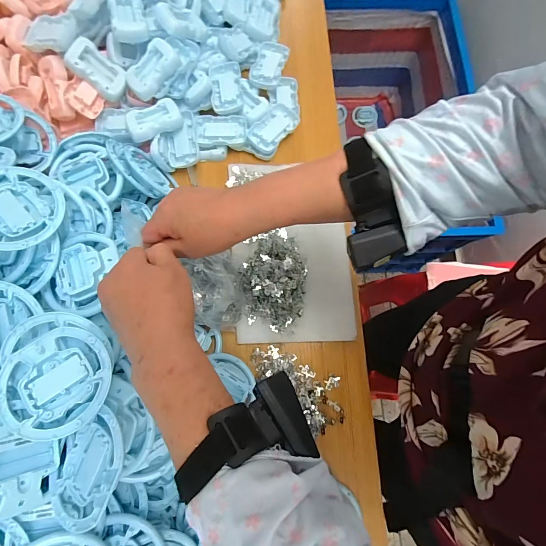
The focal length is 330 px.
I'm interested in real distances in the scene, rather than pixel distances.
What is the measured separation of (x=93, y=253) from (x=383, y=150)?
0.32m

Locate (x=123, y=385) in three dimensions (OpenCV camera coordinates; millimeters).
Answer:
(-163, 123, 341)

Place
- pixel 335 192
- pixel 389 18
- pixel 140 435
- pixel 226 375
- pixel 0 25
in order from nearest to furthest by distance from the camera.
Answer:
pixel 335 192 → pixel 140 435 → pixel 226 375 → pixel 0 25 → pixel 389 18

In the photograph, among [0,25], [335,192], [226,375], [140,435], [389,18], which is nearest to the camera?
[335,192]

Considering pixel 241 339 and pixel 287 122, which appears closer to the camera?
pixel 241 339

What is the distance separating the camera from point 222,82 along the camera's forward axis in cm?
58.9

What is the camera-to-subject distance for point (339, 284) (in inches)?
23.36

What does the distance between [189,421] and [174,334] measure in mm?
67

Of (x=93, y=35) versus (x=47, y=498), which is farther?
(x=93, y=35)

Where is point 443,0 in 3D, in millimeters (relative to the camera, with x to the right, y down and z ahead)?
(547, -882, 1187)

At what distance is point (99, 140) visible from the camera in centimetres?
49.6

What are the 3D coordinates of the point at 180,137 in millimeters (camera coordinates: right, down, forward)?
(-158, -225, 562)

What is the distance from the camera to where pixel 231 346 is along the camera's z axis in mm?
501

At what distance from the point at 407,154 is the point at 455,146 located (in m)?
0.03

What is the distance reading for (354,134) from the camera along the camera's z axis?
153.7cm

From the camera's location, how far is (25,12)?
52.0 centimetres

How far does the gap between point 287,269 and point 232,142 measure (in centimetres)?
25.2

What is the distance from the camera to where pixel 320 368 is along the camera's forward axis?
50.4cm

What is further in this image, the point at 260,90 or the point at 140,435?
the point at 260,90

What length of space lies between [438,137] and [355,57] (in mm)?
1331

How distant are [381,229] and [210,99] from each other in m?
0.44

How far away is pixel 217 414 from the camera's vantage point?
0.21 m

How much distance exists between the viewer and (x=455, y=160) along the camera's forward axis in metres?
0.26
